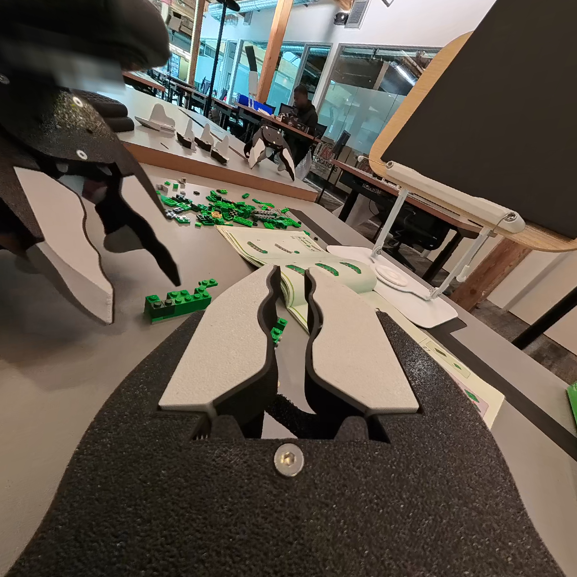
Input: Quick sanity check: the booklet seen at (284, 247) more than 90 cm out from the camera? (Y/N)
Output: N
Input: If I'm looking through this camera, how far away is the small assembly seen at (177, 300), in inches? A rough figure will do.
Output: approximately 8 in
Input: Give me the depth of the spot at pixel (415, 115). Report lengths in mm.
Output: approximately 409 mm
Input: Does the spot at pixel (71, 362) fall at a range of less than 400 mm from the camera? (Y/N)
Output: Y
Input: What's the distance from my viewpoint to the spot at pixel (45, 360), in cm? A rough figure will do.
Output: approximately 15 cm
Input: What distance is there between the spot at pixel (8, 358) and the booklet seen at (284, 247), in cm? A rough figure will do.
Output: approximately 32 cm
